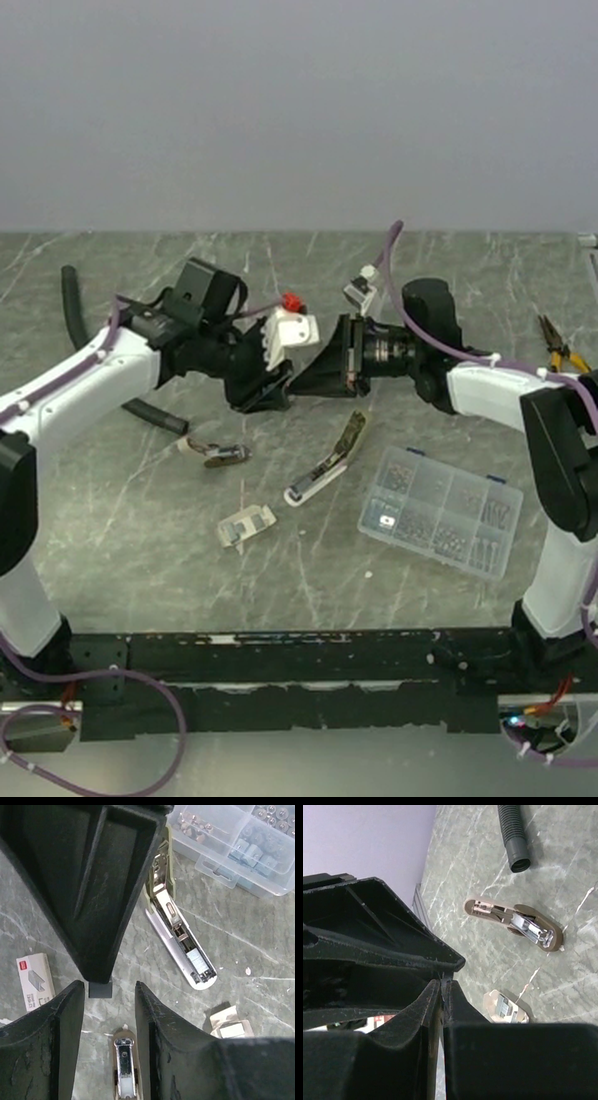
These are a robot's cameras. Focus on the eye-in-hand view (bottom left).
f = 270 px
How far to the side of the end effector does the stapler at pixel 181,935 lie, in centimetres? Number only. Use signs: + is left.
-6.4

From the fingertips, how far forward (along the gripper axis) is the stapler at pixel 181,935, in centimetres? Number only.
9.4

